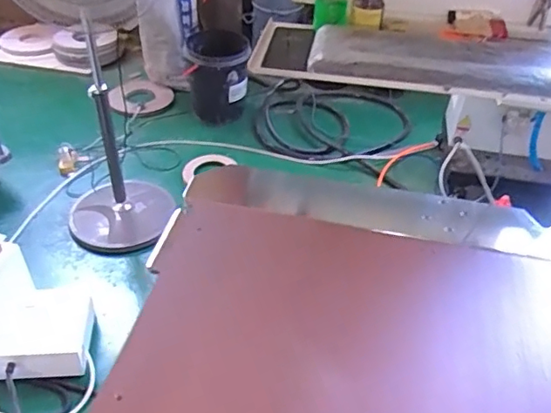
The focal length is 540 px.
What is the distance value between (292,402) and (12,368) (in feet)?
4.68

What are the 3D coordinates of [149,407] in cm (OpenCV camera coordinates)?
(-14.2, 22.7, 59.4)

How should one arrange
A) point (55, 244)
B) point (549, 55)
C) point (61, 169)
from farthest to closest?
point (61, 169) > point (55, 244) > point (549, 55)

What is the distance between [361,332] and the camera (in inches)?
27.05

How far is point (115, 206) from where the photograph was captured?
237.9cm

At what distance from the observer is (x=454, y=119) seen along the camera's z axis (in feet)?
8.70

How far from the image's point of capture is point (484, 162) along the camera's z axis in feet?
8.52

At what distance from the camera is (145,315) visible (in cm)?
69.4

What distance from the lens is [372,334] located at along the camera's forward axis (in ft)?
2.25

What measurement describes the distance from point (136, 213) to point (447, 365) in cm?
201.1

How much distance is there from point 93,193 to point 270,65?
70.72 inches

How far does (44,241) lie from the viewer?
2374 mm

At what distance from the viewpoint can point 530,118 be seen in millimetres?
2488

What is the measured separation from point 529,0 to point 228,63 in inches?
78.76

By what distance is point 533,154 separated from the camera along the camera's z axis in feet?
8.54

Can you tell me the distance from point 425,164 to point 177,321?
2.38 meters

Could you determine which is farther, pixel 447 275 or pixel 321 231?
pixel 321 231

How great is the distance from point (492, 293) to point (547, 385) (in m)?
0.14

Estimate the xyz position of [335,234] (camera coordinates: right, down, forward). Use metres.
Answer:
(0.091, 0.044, 0.822)

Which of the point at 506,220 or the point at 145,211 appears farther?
the point at 145,211

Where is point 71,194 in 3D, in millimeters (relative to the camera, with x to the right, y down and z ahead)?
(-992, -54, 2633)

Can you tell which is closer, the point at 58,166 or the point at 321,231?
the point at 321,231

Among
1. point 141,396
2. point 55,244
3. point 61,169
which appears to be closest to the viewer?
point 141,396
